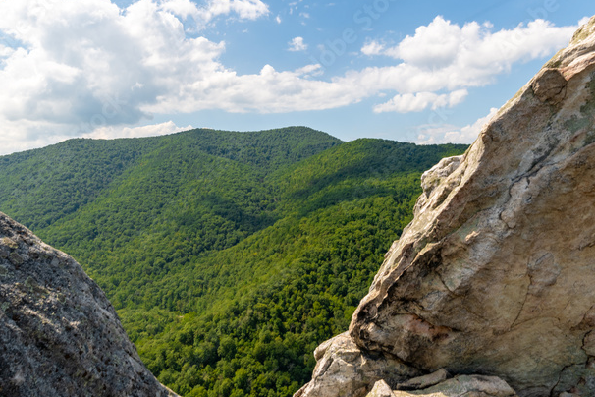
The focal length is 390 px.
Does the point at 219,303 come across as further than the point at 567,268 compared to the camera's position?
Yes

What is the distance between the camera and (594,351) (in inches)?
463

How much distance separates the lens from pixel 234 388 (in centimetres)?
4666

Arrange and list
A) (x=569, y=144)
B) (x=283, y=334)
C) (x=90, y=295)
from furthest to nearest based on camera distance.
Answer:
(x=283, y=334) > (x=569, y=144) > (x=90, y=295)

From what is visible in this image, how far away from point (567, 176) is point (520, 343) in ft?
17.4

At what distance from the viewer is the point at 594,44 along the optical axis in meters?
10.7

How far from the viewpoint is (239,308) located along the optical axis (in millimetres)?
59888

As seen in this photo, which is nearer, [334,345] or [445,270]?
[445,270]

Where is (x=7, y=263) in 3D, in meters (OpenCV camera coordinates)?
(-5.06, 1.14, 6.56)

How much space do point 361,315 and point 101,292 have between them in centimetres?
881

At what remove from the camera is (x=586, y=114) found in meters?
10.6

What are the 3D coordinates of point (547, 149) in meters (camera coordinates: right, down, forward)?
(6.89, -1.35, 10.89)

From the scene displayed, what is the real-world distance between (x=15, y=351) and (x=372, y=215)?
214 feet

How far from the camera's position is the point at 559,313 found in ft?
38.2

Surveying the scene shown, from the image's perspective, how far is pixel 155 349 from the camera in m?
57.3

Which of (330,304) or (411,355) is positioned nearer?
(411,355)

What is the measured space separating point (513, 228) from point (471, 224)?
1065mm

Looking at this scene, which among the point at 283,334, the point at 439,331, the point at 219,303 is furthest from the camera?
the point at 219,303

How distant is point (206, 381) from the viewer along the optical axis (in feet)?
164

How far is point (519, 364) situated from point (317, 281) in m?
46.4

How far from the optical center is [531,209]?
10807 millimetres

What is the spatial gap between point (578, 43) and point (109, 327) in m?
13.9

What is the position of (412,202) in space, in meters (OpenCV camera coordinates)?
(19.57, 0.75, 66.71)
